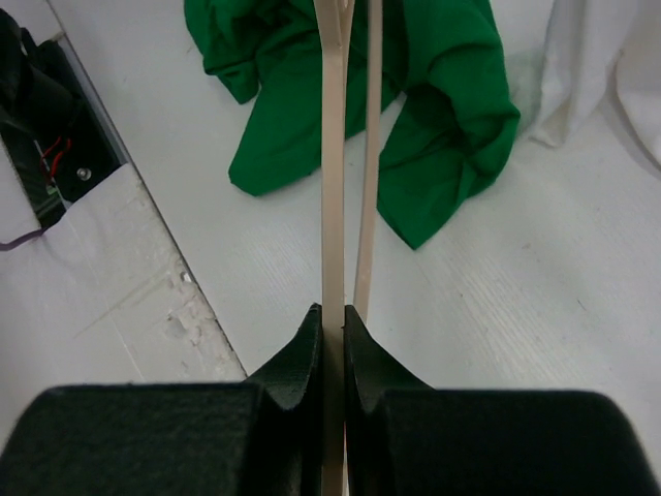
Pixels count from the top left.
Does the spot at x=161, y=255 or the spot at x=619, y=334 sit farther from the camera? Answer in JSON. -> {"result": "spot at x=161, y=255"}
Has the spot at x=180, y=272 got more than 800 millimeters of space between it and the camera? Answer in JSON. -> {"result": false}
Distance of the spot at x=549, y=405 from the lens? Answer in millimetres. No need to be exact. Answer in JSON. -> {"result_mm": 34}
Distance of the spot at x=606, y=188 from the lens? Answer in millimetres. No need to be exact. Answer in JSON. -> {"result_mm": 336}
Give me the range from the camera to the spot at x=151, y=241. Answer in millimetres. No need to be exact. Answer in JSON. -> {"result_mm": 407}
